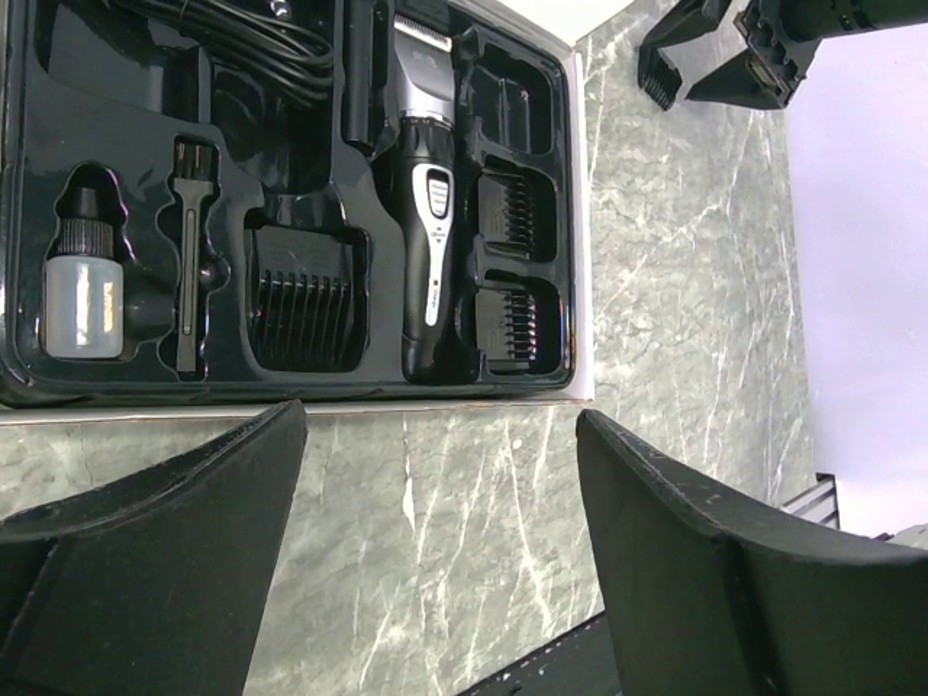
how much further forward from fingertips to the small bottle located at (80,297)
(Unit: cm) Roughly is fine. 4 centimetres
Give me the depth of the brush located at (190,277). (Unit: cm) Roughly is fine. 19 centimetres
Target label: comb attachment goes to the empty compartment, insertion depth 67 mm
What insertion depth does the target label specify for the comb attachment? The label specifies an insertion depth of 67 mm.
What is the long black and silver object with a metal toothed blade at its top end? A hair clipper
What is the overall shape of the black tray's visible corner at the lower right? The corner of the tray is rounded.
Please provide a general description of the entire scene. A black moulded tray in a box holds a grooming kit, including a clipper, comb attachments, a small bottle, a brush and a coiled cable. The box rests on a grey, marble-patterned surface. Dark gripper fingers appear along the lower edge, and another dark gripper is at the upper right near a small black comb attachment.
